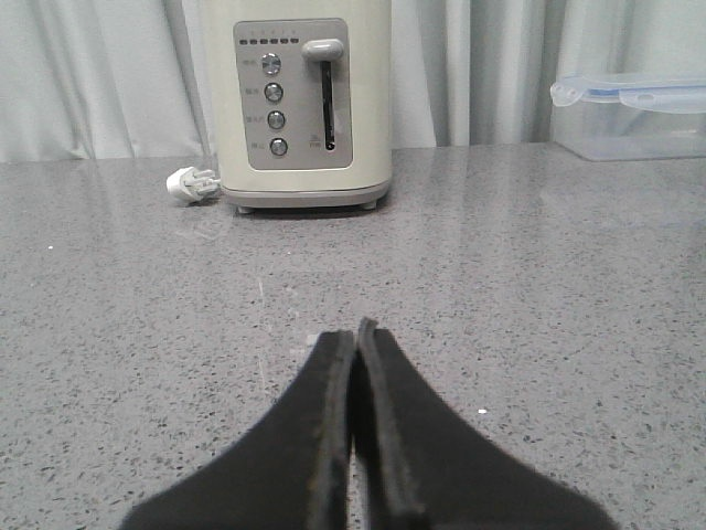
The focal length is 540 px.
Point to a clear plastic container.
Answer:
(634, 110)

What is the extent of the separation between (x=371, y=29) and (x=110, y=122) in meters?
0.417

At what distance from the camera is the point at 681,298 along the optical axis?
12.22 inches

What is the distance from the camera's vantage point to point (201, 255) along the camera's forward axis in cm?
39.1

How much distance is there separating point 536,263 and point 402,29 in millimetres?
382

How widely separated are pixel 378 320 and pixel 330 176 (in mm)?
166

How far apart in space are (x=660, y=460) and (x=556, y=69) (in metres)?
0.575

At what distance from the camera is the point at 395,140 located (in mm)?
682

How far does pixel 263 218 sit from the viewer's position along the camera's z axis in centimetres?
45.8

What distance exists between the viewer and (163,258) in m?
0.389

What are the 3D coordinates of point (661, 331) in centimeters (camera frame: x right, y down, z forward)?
(15.8, 4.7, 28.0)

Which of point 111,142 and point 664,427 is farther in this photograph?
point 111,142

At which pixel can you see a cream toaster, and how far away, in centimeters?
[306, 105], 41.0 centimeters

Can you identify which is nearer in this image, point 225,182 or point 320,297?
point 320,297

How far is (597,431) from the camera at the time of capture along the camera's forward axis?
217 millimetres

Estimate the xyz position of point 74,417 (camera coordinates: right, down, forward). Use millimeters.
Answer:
(-121, 76, 235)

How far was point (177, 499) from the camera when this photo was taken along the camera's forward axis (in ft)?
0.200

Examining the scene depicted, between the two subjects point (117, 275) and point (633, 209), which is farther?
point (633, 209)

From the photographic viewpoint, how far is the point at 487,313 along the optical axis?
0.997ft
